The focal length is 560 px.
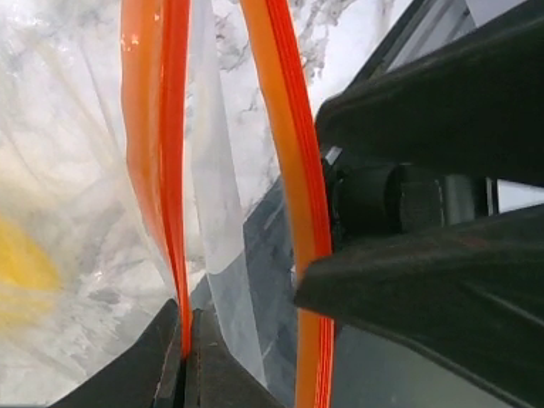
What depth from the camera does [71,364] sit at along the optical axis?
1.126ft

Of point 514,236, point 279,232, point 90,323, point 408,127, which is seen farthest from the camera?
point 279,232

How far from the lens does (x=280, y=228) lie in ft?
1.560

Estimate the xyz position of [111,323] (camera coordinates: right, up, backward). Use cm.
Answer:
(-10.9, -8.1, -36.5)

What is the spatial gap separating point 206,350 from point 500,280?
57 millimetres

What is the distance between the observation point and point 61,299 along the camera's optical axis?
341 millimetres

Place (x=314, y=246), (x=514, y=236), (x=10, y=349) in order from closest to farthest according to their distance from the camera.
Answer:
(x=514, y=236), (x=314, y=246), (x=10, y=349)

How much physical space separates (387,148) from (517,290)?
7.3cm

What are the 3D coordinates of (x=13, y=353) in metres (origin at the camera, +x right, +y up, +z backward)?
(-0.157, -0.090, -0.317)

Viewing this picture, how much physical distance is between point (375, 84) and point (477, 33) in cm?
2.8

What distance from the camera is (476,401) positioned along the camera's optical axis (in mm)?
704

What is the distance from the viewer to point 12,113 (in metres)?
0.325

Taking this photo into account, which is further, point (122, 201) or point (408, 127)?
point (122, 201)

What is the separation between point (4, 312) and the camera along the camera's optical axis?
31.4 centimetres

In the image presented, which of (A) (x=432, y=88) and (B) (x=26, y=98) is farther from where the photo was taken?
(B) (x=26, y=98)

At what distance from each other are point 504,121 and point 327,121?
4.8 centimetres

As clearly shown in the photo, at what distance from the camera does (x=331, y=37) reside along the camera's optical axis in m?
0.530

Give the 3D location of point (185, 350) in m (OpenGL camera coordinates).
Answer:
(-0.017, -0.029, -0.106)

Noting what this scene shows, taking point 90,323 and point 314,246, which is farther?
point 90,323

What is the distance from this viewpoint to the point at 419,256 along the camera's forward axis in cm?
11.3

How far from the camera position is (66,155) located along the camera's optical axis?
348 millimetres

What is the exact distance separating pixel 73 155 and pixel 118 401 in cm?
29.9

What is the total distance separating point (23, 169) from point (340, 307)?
267 mm
